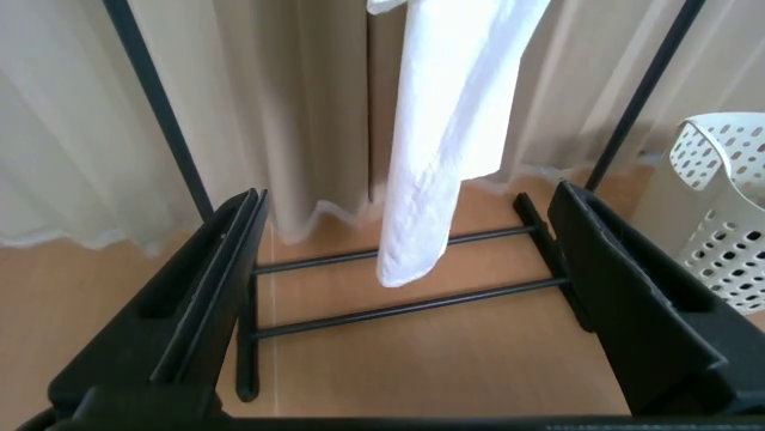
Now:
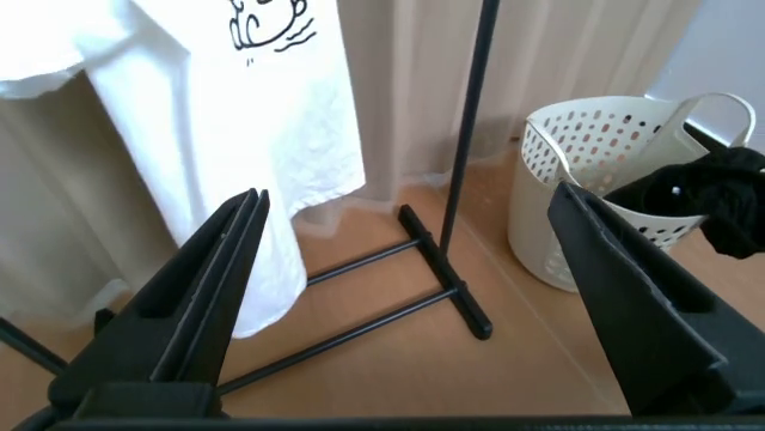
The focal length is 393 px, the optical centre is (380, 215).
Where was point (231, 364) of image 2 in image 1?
[348, 302]
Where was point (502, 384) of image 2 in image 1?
[604, 377]
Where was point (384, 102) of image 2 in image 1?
[532, 86]
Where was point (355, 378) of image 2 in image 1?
[459, 339]
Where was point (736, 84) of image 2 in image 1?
out of view
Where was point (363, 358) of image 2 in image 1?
[468, 323]
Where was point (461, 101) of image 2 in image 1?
[605, 97]
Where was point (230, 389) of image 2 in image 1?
[346, 322]
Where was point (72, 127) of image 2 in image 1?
[274, 67]
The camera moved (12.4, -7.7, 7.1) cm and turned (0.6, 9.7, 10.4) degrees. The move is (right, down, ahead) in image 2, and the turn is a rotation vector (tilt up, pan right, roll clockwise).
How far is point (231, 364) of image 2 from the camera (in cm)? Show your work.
In image 1: (348, 302)
Lens distortion: small
Corrected for the turn = (348, 302) rotated by (-0.6, -9.7, -10.4) degrees = (297, 319)
Parallax in x = 297 − 231 = 66 px
Pixels from centre = 297 − 380 = -83 px
Depth = (focal length × move right − pixels from centre × move ahead) / parallax = (393 × 12.4 − (-83) × 7.1) / 66 = (4873.2 − (-589.3)) / 66 = 5462.5 / 66 = 82.8 cm
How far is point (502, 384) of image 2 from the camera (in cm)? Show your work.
In image 1: (604, 377)
Lens distortion: small
Corrected for the turn = (604, 377) rotated by (-0.6, -9.7, -10.4) degrees = (547, 334)
Parallax in y = 334 − 384 = -50 px
Pixels from centre = 334 − 215 = 119 px
Depth = (focal length × move down − pixels from centre × move ahead) / parallax = (393 × (-7.7) − 119 × 7.1) / (-50) = (-3026.1 − 844.9) / (-50) = -3871 / (-50) = 77.4 cm
